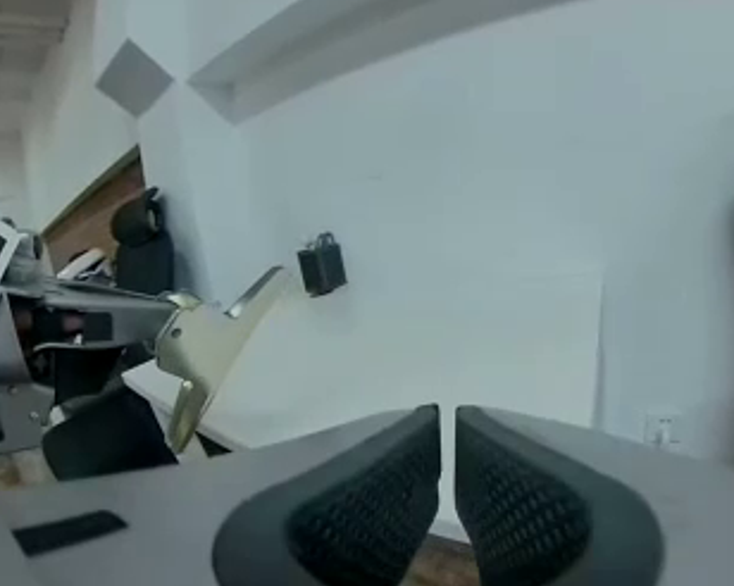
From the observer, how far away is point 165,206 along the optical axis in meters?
1.325

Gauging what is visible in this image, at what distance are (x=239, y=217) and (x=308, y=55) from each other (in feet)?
2.068

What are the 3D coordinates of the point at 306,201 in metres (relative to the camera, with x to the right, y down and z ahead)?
(-0.199, -0.287, 1.134)

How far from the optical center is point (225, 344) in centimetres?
29.9

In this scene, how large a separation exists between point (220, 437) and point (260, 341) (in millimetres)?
328

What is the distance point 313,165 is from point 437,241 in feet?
1.517

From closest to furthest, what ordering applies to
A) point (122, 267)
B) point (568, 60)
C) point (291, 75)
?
1. point (568, 60)
2. point (291, 75)
3. point (122, 267)

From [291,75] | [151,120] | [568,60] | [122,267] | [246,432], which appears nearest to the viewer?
[246,432]

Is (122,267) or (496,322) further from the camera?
(122,267)

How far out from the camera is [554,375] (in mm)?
420

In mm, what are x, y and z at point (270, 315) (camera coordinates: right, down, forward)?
(-255, 62, 975)

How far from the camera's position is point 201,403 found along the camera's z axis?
290mm

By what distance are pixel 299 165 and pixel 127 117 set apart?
48.82 inches

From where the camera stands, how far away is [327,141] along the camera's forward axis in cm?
100.8

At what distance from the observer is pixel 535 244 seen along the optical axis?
2.497 ft

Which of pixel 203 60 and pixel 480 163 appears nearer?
pixel 480 163

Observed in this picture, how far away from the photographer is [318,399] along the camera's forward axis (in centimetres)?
51.6

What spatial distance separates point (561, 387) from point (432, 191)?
60.6 cm

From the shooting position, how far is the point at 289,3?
2.472 feet

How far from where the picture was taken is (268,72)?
106.2 centimetres

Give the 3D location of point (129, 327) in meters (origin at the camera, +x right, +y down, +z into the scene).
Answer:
(-0.169, 0.029, 0.247)

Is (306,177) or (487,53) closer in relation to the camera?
(487,53)

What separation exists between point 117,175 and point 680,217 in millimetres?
2865
